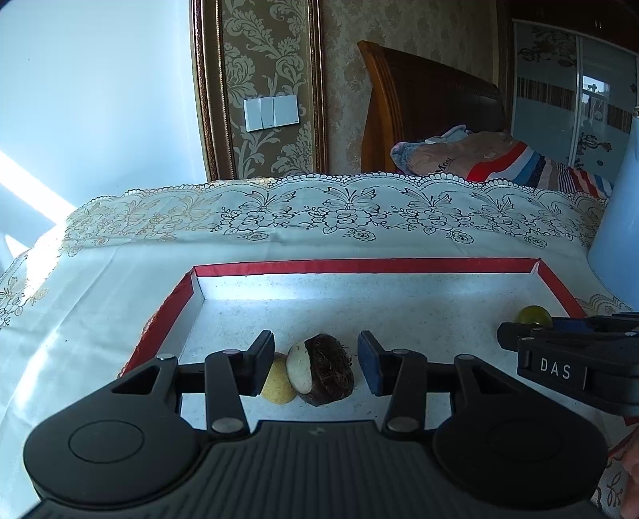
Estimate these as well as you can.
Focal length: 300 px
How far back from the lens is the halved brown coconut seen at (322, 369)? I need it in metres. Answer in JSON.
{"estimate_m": 0.136}
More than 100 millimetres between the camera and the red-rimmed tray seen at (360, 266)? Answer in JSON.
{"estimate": true}
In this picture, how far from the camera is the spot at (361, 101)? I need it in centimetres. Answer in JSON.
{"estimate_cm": 102.5}
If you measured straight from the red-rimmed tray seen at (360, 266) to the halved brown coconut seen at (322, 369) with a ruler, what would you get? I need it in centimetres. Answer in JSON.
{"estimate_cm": 11.7}
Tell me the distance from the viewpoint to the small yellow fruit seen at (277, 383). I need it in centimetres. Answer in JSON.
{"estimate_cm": 16.1}
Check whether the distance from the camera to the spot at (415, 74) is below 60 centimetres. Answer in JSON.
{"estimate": false}
